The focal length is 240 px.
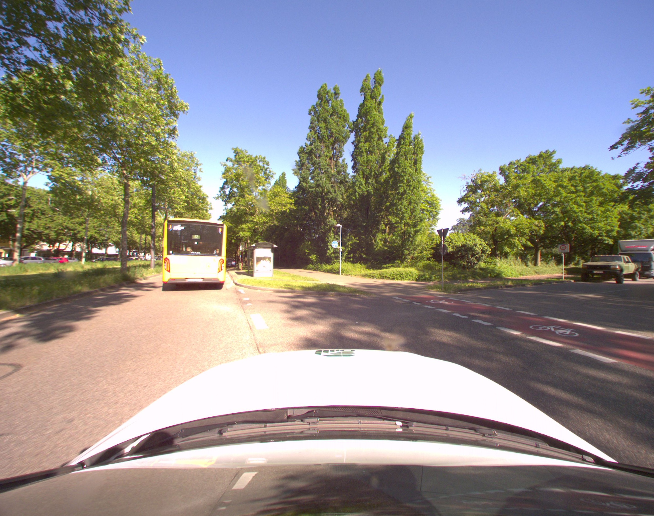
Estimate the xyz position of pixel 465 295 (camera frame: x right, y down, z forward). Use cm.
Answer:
(607, 173, 1109)

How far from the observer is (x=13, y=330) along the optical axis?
5067 mm

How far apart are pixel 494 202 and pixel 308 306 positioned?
74.0ft

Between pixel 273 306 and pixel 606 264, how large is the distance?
24.1 metres

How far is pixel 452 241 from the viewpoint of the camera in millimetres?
20814

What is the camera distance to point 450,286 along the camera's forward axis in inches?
528

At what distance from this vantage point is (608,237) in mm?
26974

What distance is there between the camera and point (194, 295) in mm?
10079

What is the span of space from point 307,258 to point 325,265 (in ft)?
20.6

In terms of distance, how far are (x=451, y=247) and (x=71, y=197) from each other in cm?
4709

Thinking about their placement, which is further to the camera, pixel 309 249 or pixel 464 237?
pixel 309 249

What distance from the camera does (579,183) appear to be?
2483cm

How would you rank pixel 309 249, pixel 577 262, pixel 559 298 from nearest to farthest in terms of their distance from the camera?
1. pixel 559 298
2. pixel 309 249
3. pixel 577 262

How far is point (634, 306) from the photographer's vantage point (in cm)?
857

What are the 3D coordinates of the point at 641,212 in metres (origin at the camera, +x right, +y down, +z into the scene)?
(32.23, -4.55, 25.46)

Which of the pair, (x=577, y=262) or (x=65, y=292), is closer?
(x=65, y=292)

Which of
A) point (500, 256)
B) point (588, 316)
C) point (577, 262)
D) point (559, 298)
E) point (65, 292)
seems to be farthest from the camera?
point (577, 262)

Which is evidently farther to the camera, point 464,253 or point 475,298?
point 464,253

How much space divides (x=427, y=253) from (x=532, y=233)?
11.2 meters

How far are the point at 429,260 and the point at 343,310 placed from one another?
61.1 ft

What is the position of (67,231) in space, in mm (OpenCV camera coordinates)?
(-61265, -5695, 56711)

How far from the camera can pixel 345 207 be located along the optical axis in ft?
114

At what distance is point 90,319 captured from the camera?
6017mm
